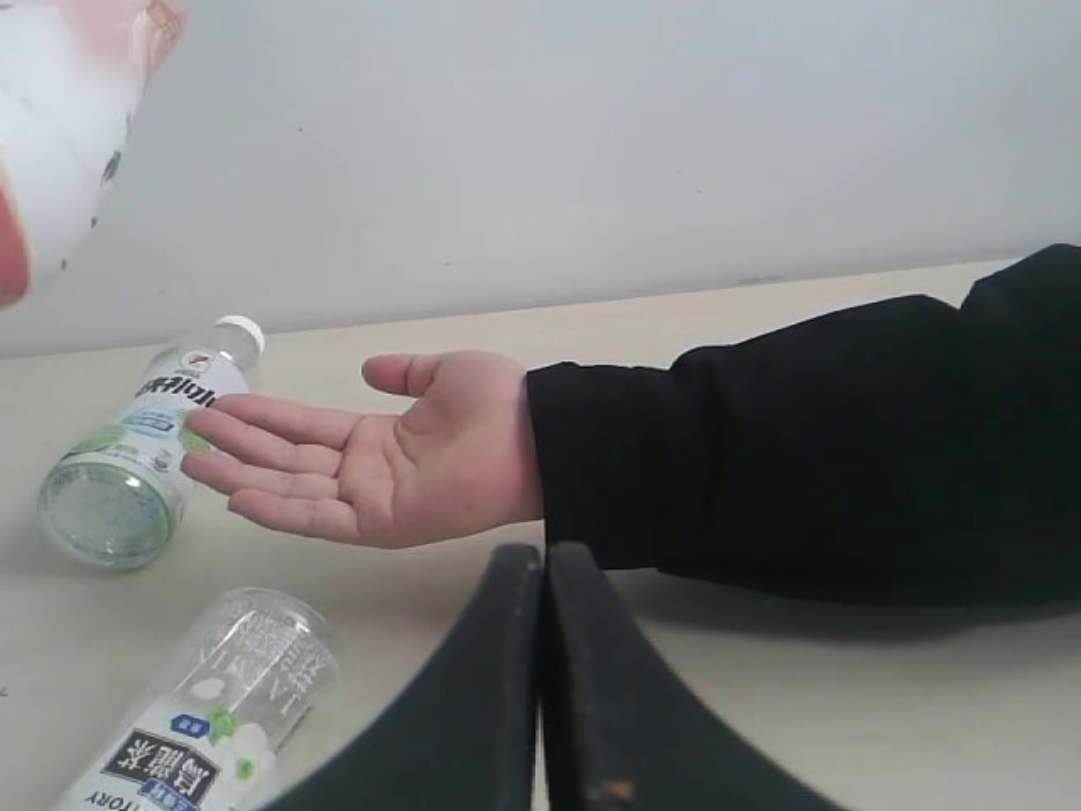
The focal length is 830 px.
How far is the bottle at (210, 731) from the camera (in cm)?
29.4
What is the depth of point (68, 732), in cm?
35.7
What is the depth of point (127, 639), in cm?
40.2
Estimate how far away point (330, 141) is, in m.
0.62
